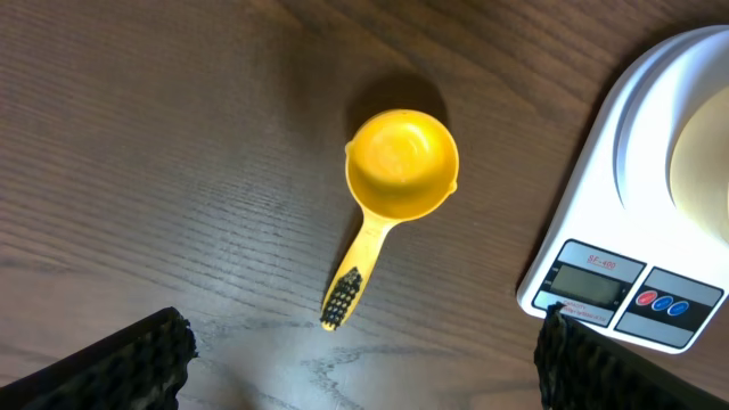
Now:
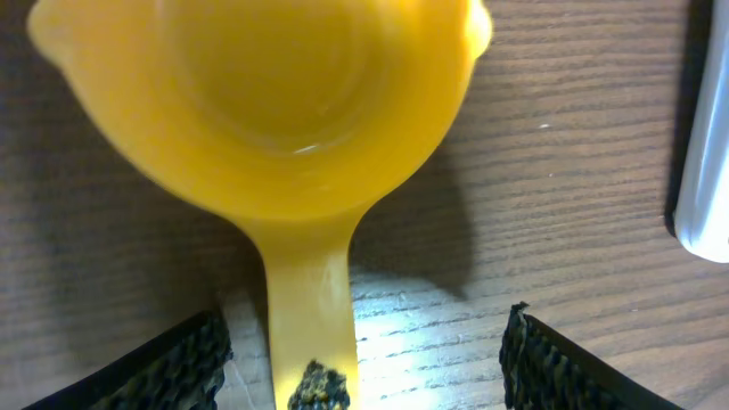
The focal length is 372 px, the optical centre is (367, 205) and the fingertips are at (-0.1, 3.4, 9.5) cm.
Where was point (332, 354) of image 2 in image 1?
[363, 267]
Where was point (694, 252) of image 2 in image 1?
[521, 307]
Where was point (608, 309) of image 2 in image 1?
[476, 317]
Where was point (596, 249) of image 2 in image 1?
[480, 286]
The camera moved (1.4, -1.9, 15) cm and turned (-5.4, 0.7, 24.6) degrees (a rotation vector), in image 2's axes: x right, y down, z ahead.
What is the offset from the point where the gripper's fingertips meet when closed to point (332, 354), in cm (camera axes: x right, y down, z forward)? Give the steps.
Same point in image 1: (363, 267)
Lens distortion: small
Corrected for the turn = (363, 267) rotated by (5.4, -0.7, -24.6) degrees = (377, 230)
Parallax in y = 230 - 354 = -124 px
Pixels from centre = 230 - 205 = 25 px
Depth = (focal length · move down - pixels from centre · move ahead) / parallax = (372 · (-1.9) - 25 · 15) / (-124) = (-706.8 - 375) / (-124) = -1081.8 / (-124) = 8.7 cm
Right of the camera = (x - centre x) · depth / focal length = (332 - 367) · 8.7 / 372 = -0.8 cm
Down from the camera = (y - centre y) · depth / focal length = (354 - 205) · 8.7 / 372 = 3.5 cm
From the fingertips = (right, down, depth) - fingertips = (-0.8, 3.5, 8.7) - (-0.1, 3.4, 9.5) = (-0.7, 0.1, -0.8) cm
Is that point where the fingertips would close? yes
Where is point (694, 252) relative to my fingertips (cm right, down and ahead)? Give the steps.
Same point in image 1: (521, 307)
Lens distortion: small
Corrected for the turn = (521, 307) rotated by (5.4, -0.7, -24.6) degrees = (535, 200)
Parallax in x = 535 - 694 = -159 px
Pixels from centre = 535 - 367 = 168 px
Depth = (focal length · move right - pixels from centre · move ahead) / parallax = (372 · 1.4 - 168 · 15) / (-159) = (520.8 - 2520) / (-159) = -1999.2 / (-159) = 12.6 cm
Right of the camera = (x - centre x) · depth / focal length = (694 - 367) · 12.6 / 372 = 11.1 cm
Down from the camera = (y - centre y) · depth / focal length = (252 - 205) · 12.6 / 372 = 1.6 cm
From the fingertips = (right, down, depth) - fingertips = (11.1, 1.6, 12.6) - (-0.1, 3.4, 9.5) = (11.2, -1.8, 3.1) cm
Is that point where the fingertips would close? no
